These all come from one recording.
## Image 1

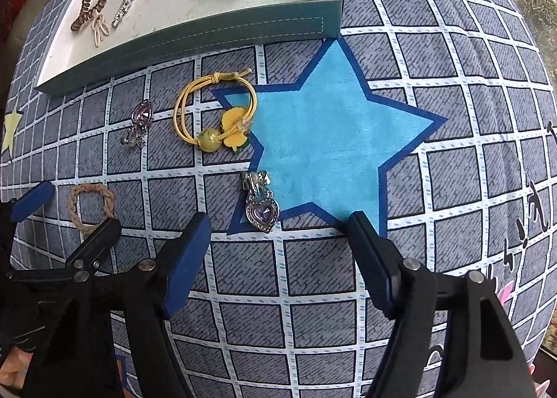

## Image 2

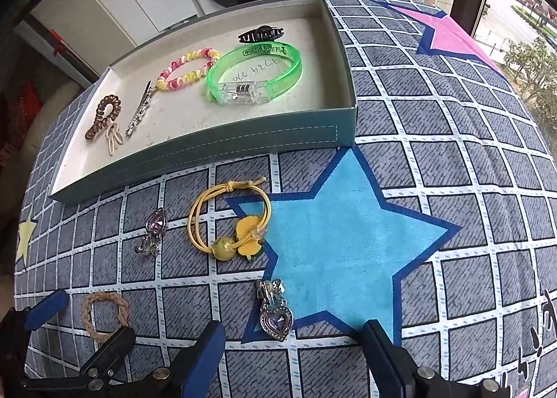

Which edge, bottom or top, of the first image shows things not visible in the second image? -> bottom
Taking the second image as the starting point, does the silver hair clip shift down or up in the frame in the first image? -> up
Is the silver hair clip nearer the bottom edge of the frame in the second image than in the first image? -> yes
